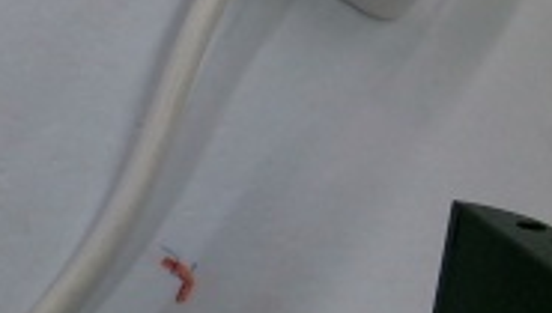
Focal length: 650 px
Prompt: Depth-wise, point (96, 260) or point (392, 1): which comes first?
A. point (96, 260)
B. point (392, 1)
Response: A

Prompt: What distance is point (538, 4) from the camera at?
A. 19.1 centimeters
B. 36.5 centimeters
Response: A

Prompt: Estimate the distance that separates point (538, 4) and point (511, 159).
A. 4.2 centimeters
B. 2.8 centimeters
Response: A

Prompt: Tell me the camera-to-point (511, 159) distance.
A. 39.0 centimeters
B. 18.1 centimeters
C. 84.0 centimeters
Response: B

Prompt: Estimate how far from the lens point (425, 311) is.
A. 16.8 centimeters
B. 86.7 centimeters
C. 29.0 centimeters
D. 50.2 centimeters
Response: A

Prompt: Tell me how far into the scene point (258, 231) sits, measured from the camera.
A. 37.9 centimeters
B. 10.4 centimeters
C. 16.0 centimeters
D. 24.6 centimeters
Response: C

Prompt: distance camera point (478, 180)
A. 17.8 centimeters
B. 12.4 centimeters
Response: A

